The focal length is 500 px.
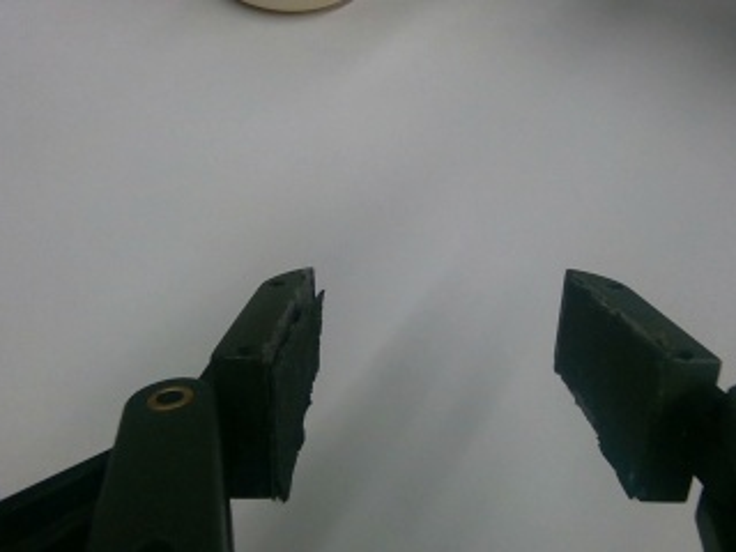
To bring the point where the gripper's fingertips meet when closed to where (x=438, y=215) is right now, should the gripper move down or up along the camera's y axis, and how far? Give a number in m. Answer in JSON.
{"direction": "up", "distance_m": 0.035}

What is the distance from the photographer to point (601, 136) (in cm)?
25.0

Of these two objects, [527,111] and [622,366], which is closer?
[622,366]

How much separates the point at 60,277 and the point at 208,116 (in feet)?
0.324

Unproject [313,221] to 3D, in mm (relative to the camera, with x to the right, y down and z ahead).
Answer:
(-23, -23, 219)

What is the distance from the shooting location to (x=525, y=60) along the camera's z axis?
27.4cm

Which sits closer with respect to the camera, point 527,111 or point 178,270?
point 178,270

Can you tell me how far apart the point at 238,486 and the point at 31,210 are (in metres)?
0.195

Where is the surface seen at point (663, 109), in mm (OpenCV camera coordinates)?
(161, -91, 262)

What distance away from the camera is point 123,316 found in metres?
0.195

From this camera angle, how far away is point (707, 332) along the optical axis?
0.200 metres

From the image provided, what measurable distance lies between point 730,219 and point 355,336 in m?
0.189

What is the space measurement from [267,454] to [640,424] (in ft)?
0.183

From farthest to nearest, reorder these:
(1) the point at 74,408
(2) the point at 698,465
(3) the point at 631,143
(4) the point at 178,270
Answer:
1. (3) the point at 631,143
2. (4) the point at 178,270
3. (1) the point at 74,408
4. (2) the point at 698,465

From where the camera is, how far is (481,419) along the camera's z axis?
181 mm

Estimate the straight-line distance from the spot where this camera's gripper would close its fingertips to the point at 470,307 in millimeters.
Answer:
93

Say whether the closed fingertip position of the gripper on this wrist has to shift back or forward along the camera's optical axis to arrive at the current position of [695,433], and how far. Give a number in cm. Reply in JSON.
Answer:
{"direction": "back", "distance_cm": 4.4}

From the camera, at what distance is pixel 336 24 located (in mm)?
281

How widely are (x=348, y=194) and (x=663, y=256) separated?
145mm

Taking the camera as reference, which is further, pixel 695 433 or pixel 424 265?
pixel 424 265

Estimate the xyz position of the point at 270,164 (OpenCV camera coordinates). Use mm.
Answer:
(-45, -51, 233)

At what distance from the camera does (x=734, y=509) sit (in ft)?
0.194

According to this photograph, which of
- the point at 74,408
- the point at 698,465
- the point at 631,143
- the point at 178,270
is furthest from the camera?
the point at 631,143

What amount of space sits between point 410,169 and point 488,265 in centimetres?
6.0

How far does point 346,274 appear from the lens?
207 millimetres

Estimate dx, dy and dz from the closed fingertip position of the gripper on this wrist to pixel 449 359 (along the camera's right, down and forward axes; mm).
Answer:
(16, 25, 78)

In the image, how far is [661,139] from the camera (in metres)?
0.251
